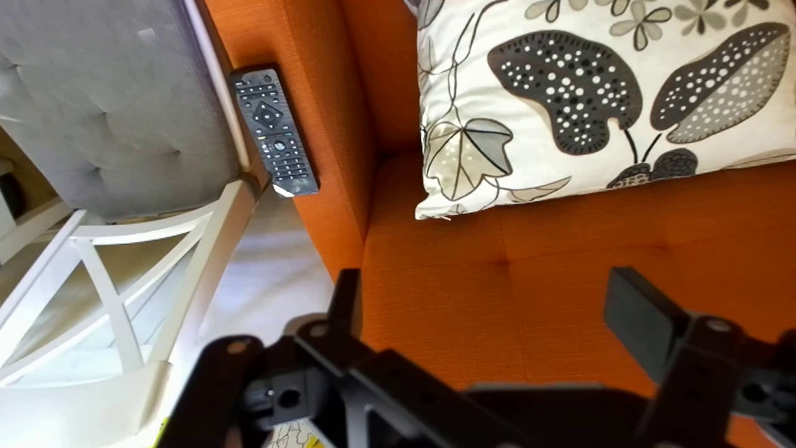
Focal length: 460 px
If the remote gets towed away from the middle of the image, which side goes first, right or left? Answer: left
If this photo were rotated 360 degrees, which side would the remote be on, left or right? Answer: left
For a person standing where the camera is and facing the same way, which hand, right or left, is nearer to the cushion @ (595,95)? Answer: right
